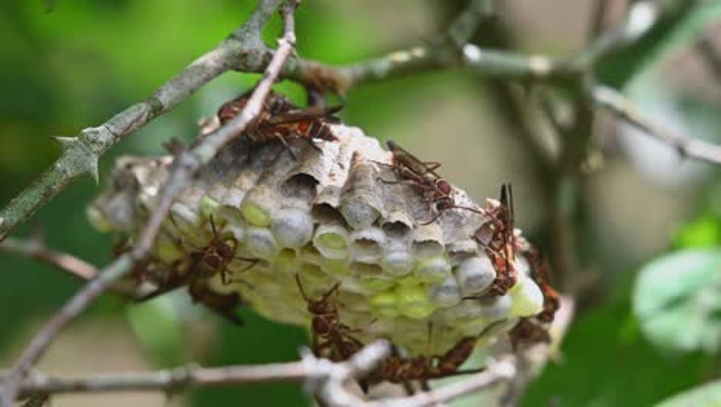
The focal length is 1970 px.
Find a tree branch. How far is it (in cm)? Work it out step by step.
Location: (222, 375)
Edge pixels: (22, 387), (389, 353)
Apparent span = sqrt((389 - 22)^2 + (387 - 353)^2) = 369 px
Actual span ≈ 5.1 cm
Distance from the camera = focal length * actual span / apparent span = 1970 * 5.1 / 369 = 27.2 cm
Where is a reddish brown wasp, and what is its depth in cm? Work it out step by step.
Location: (282, 119)
Edge pixels: (217, 111), (336, 122)
Apparent span = sqrt((336 - 217)^2 + (122 - 111)^2) = 120 px
Actual span ≈ 2.0 cm
Distance from the camera = focal length * actual span / apparent span = 1970 * 2.0 / 120 = 32.8 cm
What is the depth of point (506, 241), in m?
0.334
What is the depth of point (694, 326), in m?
0.397
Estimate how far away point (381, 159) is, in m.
0.335
